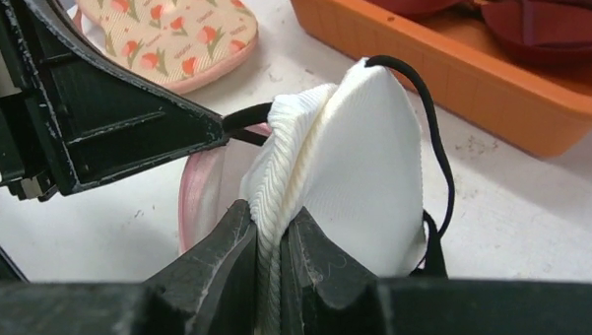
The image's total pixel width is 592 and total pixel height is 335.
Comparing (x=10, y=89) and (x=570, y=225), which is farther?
(x=570, y=225)

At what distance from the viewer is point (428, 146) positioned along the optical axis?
1.341 feet

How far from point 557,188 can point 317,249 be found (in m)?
0.348

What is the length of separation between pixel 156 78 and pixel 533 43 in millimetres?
383

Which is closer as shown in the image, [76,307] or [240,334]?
[76,307]

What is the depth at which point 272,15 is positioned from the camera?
1.782ft

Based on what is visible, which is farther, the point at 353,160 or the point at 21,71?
the point at 21,71

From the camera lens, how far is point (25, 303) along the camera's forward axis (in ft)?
0.105

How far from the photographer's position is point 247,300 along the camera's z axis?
0.105m

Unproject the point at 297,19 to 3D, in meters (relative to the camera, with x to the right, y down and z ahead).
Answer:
(0.002, -0.172, 0.492)

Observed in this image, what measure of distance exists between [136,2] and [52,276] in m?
0.334

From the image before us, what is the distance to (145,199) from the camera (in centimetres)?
41.4

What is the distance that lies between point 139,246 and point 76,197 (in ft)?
0.325

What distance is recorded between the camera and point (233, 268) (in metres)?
0.088

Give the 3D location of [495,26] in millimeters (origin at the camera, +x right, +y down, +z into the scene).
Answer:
(208, -147, 450)

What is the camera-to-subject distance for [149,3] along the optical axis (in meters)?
0.512

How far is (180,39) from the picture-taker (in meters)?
0.465

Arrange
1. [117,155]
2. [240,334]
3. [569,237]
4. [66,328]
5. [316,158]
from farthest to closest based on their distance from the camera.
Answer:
[569,237], [117,155], [316,158], [240,334], [66,328]

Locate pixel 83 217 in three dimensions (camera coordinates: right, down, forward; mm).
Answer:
(-210, 49, 412)

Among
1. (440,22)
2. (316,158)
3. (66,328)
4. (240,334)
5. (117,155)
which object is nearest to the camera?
(66,328)

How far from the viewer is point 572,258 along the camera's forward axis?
1.109ft

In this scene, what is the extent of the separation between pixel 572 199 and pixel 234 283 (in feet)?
1.212

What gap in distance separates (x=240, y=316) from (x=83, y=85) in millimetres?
153
